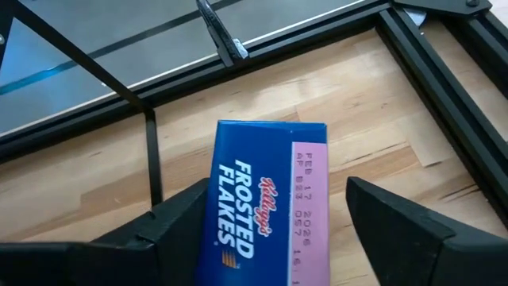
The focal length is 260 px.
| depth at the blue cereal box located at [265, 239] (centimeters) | 8 |
